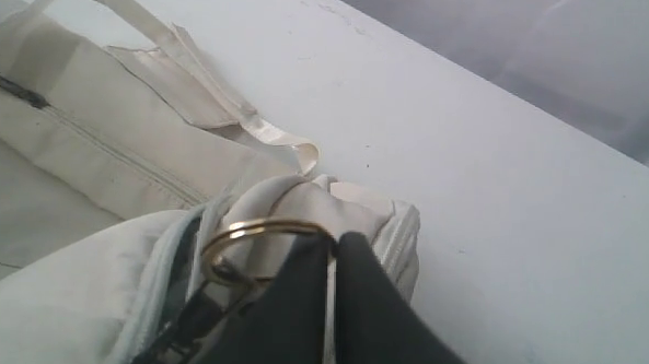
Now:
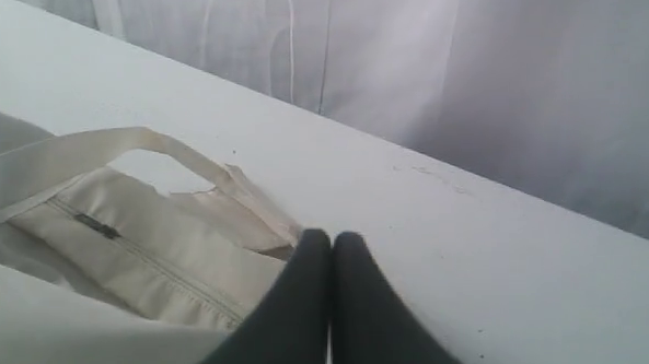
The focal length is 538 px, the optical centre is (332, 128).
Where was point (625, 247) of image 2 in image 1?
[490, 93]
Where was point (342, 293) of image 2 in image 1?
on the gripper
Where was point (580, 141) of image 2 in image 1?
out of view
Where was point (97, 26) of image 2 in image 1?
out of view
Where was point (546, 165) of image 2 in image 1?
[436, 19]
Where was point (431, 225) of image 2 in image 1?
[334, 58]
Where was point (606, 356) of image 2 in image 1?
[464, 173]
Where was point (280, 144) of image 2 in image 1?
out of view
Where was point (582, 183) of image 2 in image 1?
[463, 38]
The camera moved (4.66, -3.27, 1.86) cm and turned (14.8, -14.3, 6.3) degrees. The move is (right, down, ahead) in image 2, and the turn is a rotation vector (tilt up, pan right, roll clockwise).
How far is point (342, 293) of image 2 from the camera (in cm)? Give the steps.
Match in image 1: it moves with the camera, so can't triangulate
Depth by eye ≈ 9.1 cm
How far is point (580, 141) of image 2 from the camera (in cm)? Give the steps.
Match in image 1: out of view, so can't triangulate
Depth by eye ≈ 61.6 cm
